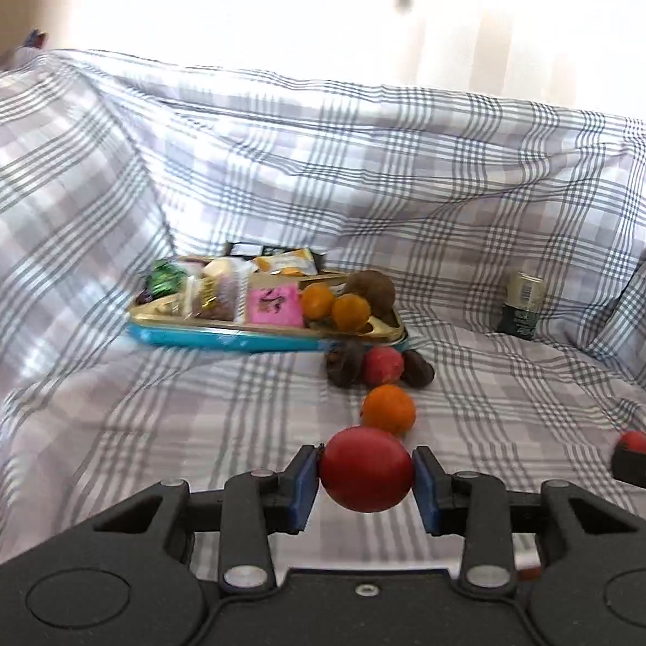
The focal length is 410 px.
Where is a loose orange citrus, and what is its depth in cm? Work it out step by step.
Location: (388, 408)
Opposite edges: (363, 399), (415, 418)
Size in pixels = √((415 − 363)² + (418 − 399)²) = 55 px
Physical size ≈ 4.5 cm
Distance = focal length × physical size ÷ size in pixels = 410 × 4.5 ÷ 55 = 33.5 cm
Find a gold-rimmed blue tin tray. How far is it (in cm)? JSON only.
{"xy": [253, 335], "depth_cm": 39.1}
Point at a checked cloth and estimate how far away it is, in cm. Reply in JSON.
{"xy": [143, 414], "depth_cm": 28.7}
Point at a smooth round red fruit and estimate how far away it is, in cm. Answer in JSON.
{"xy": [365, 469], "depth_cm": 13.5}
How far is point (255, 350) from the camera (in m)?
0.399
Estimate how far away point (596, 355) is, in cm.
55.7
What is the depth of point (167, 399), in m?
0.310
